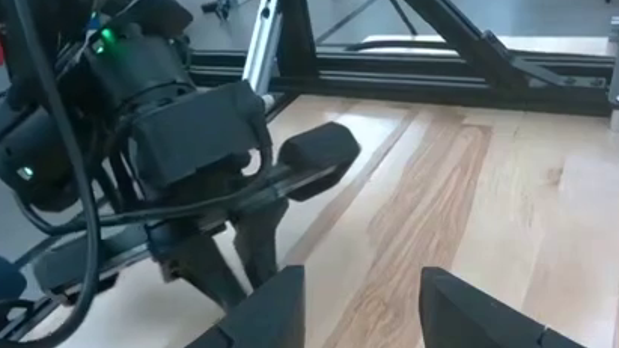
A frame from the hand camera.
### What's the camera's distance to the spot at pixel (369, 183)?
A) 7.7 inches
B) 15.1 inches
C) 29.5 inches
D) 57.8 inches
B

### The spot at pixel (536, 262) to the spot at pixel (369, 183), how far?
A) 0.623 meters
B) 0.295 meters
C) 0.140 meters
C

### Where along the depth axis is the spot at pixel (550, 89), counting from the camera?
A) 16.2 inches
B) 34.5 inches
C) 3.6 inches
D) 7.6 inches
A

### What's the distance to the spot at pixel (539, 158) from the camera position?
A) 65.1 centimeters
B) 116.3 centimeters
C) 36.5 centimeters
C

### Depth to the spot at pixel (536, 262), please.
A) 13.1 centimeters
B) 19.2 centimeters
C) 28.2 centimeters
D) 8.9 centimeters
C

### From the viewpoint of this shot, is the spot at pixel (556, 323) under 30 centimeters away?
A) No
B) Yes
B

